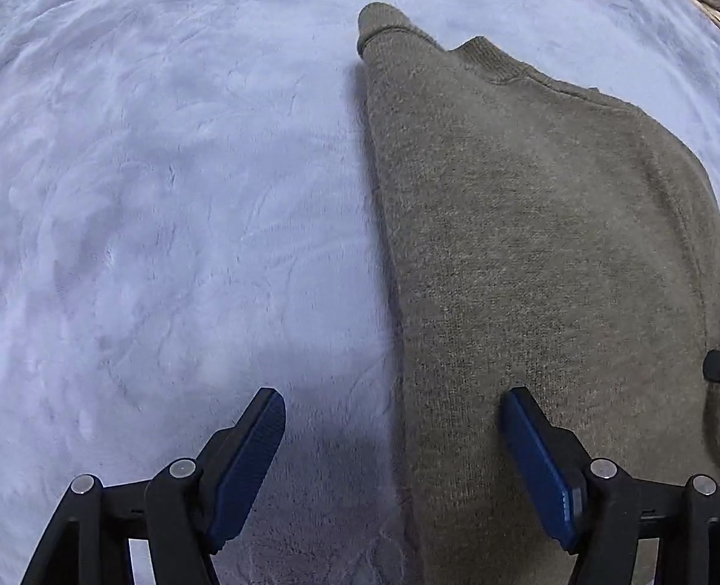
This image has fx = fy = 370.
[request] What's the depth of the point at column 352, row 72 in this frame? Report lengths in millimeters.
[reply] 171 mm
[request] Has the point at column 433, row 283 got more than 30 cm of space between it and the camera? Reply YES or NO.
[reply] NO
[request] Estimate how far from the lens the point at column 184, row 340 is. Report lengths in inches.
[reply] 5.5 in
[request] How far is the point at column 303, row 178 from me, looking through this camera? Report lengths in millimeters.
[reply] 157 mm
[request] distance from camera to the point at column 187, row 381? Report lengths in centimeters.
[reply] 13.6 cm
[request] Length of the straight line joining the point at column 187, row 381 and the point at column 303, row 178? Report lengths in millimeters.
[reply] 98 mm
